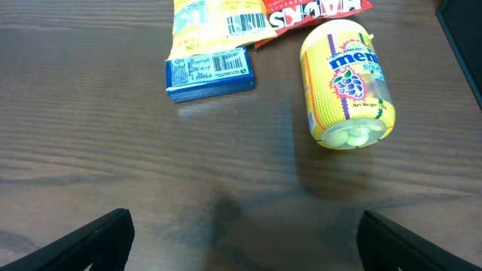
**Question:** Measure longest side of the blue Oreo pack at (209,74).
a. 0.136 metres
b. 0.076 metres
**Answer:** b. 0.076 metres

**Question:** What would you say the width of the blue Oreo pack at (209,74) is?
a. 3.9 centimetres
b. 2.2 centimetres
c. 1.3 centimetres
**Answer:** a. 3.9 centimetres

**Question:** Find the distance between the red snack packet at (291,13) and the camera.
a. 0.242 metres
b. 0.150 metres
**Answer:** a. 0.242 metres

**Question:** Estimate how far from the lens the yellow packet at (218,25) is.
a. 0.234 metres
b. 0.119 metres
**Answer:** a. 0.234 metres

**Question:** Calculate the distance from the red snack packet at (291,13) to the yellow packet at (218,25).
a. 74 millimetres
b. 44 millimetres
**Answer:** a. 74 millimetres

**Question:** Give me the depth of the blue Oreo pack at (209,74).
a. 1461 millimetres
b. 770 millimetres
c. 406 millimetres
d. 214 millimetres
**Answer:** d. 214 millimetres

